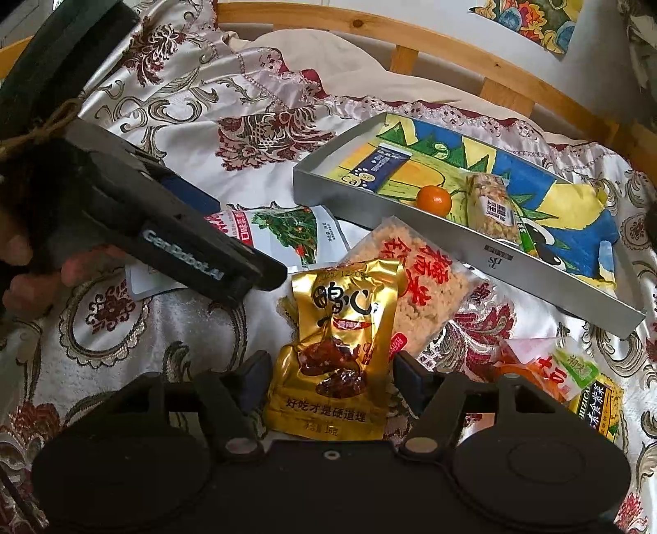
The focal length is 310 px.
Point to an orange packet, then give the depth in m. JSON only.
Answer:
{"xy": [529, 365], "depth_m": 0.161}

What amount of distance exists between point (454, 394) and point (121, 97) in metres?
0.477

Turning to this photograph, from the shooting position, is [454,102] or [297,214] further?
[454,102]

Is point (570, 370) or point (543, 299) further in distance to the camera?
point (543, 299)

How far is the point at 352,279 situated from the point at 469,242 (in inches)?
4.47

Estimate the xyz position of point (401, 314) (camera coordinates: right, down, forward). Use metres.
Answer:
(0.040, 0.018, 0.174)

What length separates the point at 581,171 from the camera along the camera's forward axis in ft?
1.219

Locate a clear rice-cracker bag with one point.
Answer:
[418, 279]

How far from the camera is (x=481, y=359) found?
0.183 meters

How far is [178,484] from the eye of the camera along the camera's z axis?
0.040 metres

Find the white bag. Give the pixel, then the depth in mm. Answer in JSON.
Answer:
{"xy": [287, 234], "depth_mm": 204}

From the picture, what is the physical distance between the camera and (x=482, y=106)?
0.435 m

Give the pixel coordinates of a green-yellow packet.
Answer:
[595, 403]

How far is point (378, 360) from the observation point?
13.7cm

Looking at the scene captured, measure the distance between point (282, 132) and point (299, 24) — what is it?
0.350 m

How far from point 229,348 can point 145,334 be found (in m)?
0.051

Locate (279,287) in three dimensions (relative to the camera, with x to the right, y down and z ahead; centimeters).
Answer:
(-3.2, 0.2, 18.3)

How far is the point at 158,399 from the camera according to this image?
0.225 feet

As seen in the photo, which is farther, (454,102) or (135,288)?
(454,102)

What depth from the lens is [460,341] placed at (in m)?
0.187

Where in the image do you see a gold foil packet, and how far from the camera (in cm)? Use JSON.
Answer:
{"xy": [340, 341], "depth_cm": 14.0}

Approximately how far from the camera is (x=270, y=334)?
16.5cm
